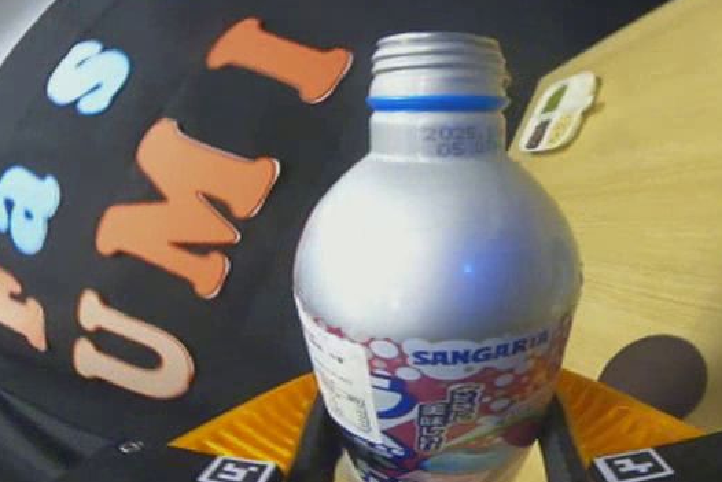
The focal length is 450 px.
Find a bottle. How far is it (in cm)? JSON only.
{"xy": [437, 265], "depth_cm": 7.4}
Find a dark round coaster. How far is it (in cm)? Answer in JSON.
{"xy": [656, 368], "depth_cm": 20.3}
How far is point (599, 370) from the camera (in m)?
0.252
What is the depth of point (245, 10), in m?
0.679
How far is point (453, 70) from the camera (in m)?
0.079
